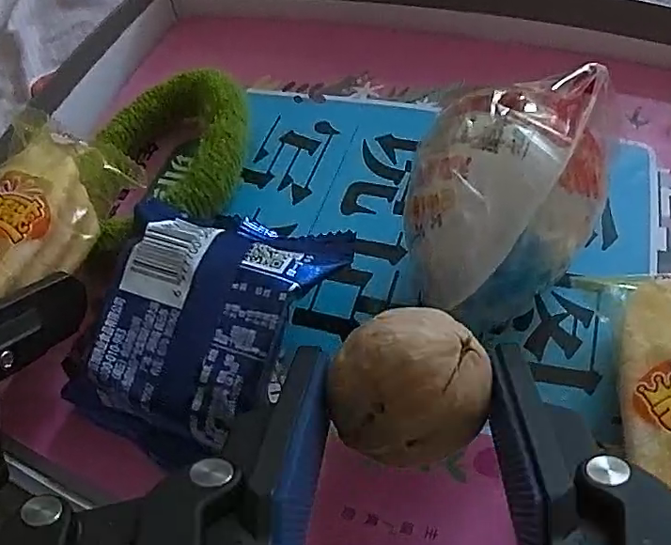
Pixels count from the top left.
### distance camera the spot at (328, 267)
0.149 meters

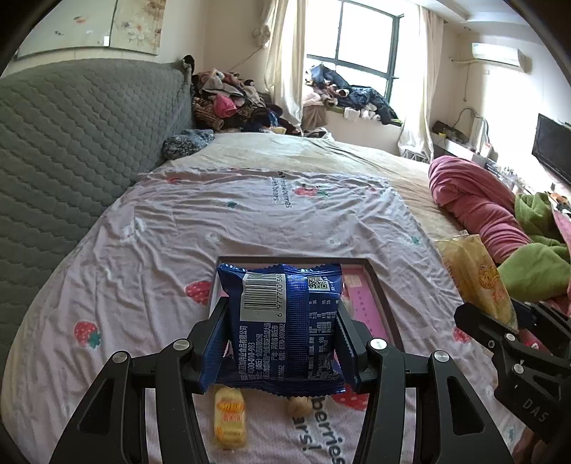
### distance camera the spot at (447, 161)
0.668 meters

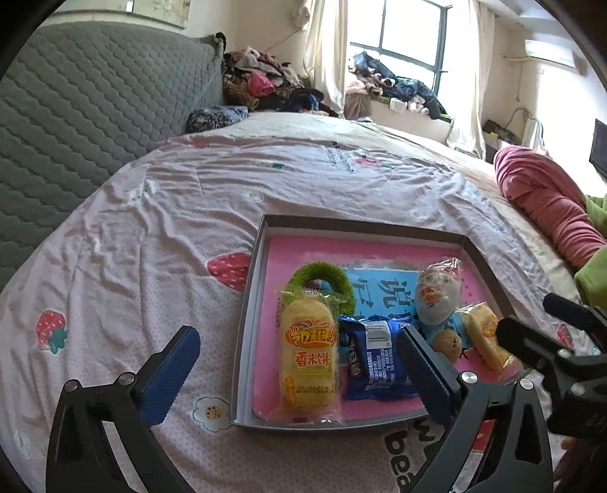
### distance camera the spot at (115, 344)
0.153 meters

